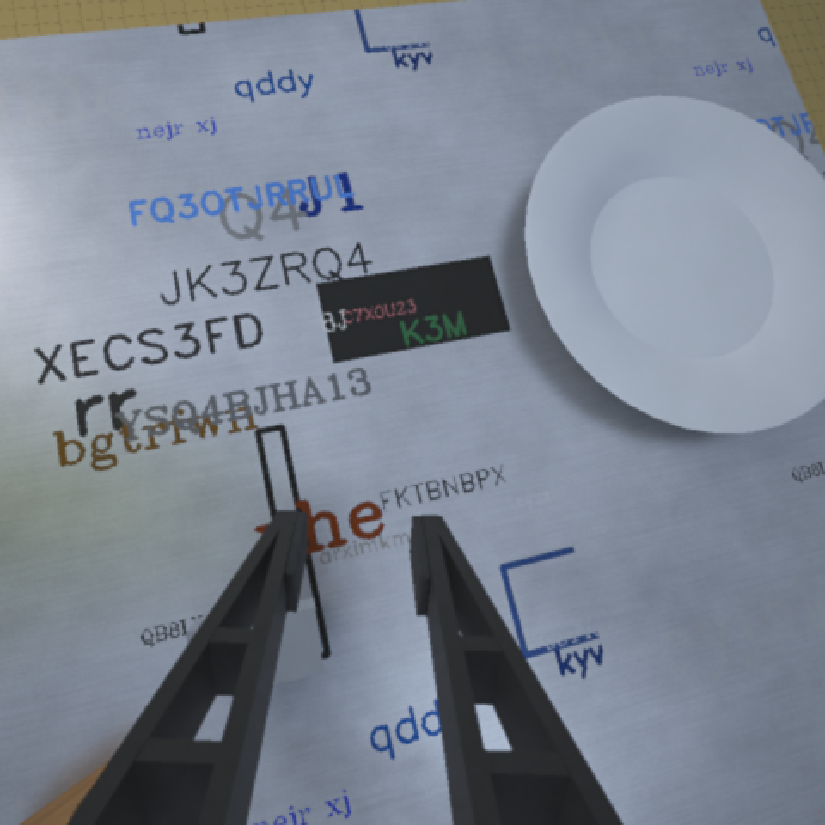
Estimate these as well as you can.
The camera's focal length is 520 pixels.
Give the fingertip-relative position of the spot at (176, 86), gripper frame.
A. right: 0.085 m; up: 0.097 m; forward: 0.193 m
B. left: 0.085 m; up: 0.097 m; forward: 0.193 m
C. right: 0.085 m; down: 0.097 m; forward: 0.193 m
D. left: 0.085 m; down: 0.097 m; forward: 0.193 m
B.
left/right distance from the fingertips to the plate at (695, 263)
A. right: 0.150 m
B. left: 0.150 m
A.
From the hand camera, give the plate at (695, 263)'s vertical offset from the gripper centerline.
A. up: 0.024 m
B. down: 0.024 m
A.
